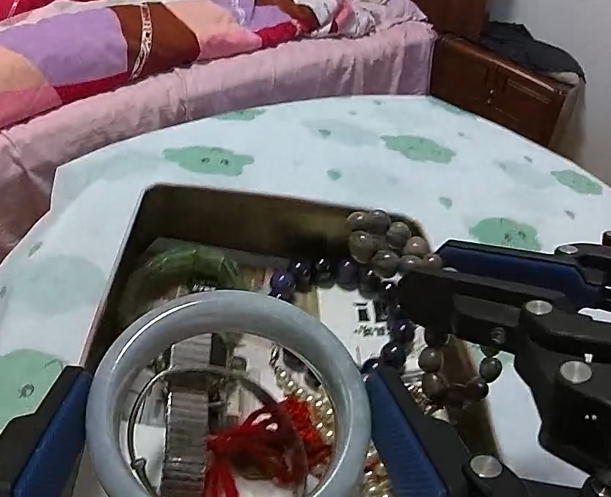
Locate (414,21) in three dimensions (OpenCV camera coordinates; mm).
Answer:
(442, -844, 1525)

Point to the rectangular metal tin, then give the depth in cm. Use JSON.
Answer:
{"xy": [105, 305], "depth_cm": 15.1}

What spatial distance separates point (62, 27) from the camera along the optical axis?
69.2 cm

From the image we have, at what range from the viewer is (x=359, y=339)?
0.227 m

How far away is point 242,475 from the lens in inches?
6.16

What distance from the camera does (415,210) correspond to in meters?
0.327

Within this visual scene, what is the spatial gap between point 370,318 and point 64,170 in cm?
26.3

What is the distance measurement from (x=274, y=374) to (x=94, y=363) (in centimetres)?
8.4

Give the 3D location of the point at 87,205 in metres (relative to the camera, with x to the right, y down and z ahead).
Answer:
(-0.139, -0.028, 0.265)

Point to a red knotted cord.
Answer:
[259,442]

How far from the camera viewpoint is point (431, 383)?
0.443 feet

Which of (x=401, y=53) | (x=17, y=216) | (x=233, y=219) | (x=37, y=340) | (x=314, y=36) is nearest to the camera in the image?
(x=37, y=340)

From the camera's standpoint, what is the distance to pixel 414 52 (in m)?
1.436

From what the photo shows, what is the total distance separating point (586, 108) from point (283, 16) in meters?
1.313

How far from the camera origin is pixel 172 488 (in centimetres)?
13.2

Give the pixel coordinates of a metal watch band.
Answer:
(185, 431)

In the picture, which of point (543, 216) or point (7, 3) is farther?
point (7, 3)

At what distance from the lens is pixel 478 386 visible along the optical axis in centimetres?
13.1

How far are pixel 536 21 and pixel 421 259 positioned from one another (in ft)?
6.287

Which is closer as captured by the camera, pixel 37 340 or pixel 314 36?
pixel 37 340
